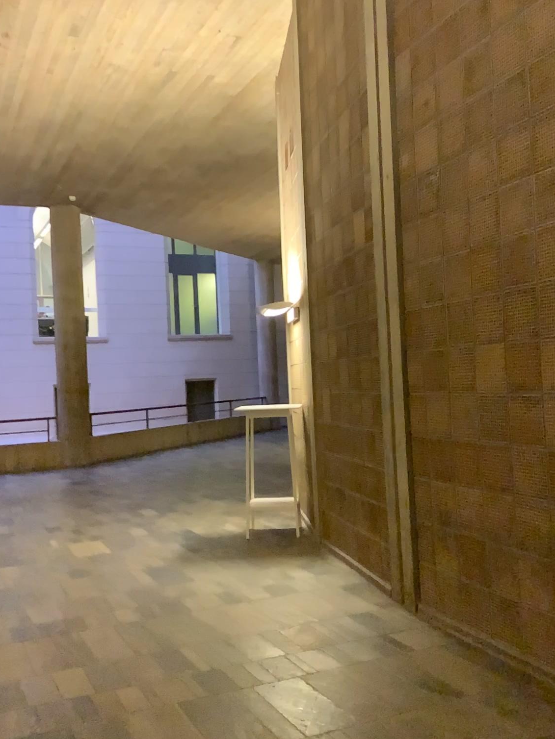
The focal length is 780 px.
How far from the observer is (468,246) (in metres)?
4.07

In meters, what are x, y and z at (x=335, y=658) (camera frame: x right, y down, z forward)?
(0.30, 1.45, 3.95)

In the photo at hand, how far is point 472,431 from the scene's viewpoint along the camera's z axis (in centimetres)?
410

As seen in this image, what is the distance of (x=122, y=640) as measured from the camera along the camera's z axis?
171 inches

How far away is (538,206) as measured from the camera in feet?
11.6

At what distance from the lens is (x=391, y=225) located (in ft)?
16.0

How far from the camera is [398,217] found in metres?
4.82

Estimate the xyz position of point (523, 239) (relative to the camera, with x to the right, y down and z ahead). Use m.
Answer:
(1.15, -0.61, 3.63)

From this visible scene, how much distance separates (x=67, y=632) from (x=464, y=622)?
7.30 feet

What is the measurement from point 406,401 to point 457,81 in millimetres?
1846

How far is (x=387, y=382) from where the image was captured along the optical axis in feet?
16.2

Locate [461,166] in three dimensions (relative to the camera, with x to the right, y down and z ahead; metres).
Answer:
(0.97, -1.07, 4.10)

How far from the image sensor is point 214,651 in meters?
4.12

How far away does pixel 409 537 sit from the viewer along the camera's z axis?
4.76 m

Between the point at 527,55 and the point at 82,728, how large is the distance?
11.6 feet
